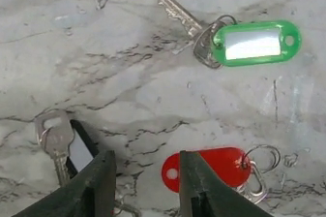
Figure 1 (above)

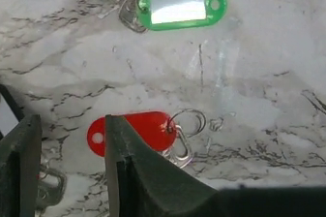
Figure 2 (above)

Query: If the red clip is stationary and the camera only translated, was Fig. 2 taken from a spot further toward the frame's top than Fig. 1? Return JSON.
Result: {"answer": "no"}
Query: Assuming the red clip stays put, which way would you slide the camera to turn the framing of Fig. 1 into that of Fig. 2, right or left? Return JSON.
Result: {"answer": "right"}
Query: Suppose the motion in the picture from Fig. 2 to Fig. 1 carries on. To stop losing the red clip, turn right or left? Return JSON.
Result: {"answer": "right"}
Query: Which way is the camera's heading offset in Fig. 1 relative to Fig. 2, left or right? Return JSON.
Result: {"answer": "left"}
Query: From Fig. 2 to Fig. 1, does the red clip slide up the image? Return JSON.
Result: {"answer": "no"}
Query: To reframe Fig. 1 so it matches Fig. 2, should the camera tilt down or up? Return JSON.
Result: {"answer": "down"}
